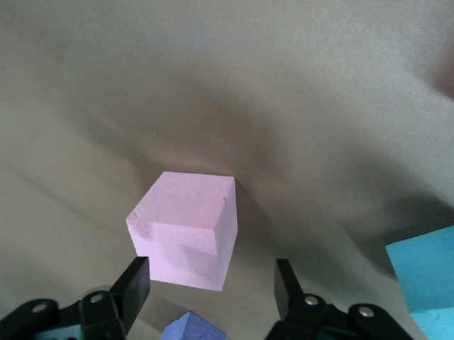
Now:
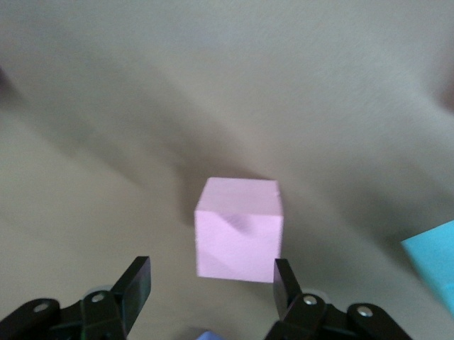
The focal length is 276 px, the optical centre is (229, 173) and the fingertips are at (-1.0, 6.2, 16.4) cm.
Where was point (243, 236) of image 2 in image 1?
[179, 246]
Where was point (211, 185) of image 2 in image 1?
[158, 184]
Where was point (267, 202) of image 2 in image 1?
[208, 210]
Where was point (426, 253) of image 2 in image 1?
[409, 267]
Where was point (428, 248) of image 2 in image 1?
[413, 259]
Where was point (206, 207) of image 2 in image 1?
[139, 215]
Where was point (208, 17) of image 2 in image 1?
out of view
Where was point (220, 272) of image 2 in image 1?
[163, 276]
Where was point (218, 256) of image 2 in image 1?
[159, 261]
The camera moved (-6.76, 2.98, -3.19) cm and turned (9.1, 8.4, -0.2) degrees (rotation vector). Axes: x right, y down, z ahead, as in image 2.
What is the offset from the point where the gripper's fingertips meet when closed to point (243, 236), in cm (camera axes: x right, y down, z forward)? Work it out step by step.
Match in image 1: (179, 246)
Lens distortion: small
Corrected for the turn = (179, 246) rotated by (-9.1, -8.4, 0.2) degrees = (131, 299)
Disparity in x = 131 - 243 = -112 px
Pixels from centre = 131 - 229 = -98 px
Depth = (focal length × move right - pixels from centre × move ahead) / disparity = (276 × (-6.76) - (-98) × (-3.19)) / (-112) = (-1865.76 - 312.62) / (-112) = -2178.38 / (-112) = 19.4 cm
Right of the camera = (x - centre x) × depth / focal length = (243 - 229) × 19.4 / 276 = 1.0 cm
Down from the camera = (y - centre y) × depth / focal length = (236 - 173) × 19.4 / 276 = 4.4 cm
Offset = (right, down, depth) - fingertips = (1.0, 4.4, 19.4) - (-1.0, 6.2, 16.4) = (2.0, -1.8, 3.0) cm
Between the fingers? no
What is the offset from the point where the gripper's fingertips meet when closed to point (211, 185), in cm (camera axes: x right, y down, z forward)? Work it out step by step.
Match in image 1: (158, 184)
Lens distortion: small
Corrected for the turn = (158, 184) rotated by (-9.1, -8.4, 0.2) degrees = (111, 230)
Disparity in x = 111 - 211 = -100 px
Pixels from centre = 111 - 229 = -118 px
Depth = (focal length × move right - pixels from centre × move ahead) / disparity = (276 × (-6.76) - (-118) × (-3.19)) / (-100) = (-1865.76 - 376.42) / (-100) = -2242.18 / (-100) = 22.4 cm
Right of the camera = (x - centre x) × depth / focal length = (211 - 229) × 22.4 / 276 = -1.5 cm
Down from the camera = (y - centre y) × depth / focal length = (185 - 173) × 22.4 / 276 = 1.0 cm
Offset = (right, down, depth) - fingertips = (-1.5, 1.0, 22.4) - (-1.0, 6.2, 16.4) = (-0.5, -5.2, 6.0) cm
Between the fingers? no
